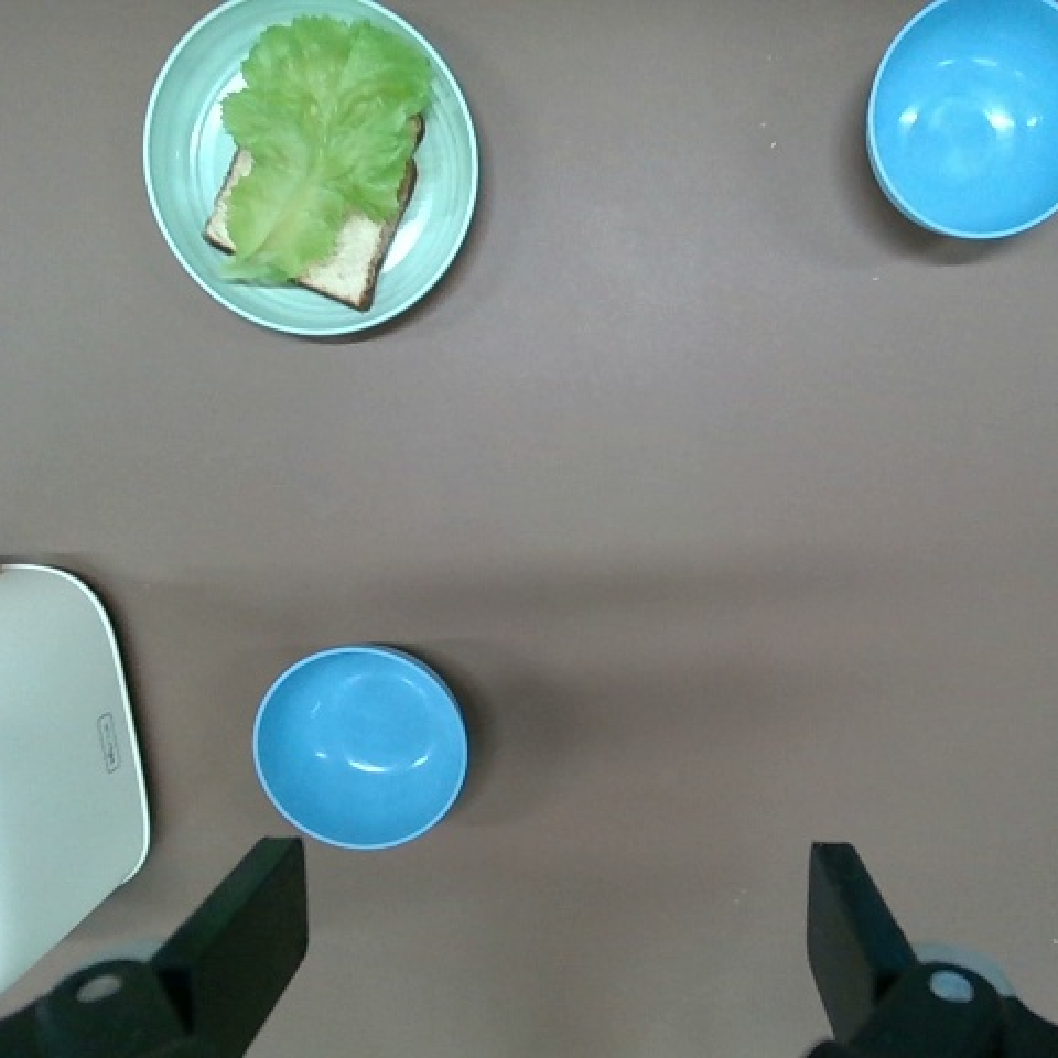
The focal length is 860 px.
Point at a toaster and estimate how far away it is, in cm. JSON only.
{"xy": [23, 770], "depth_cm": 47.2}
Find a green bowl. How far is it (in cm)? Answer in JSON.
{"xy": [190, 148], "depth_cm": 51.3}
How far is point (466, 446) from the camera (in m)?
0.56
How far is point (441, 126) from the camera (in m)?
0.51
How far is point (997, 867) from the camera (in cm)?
60.5
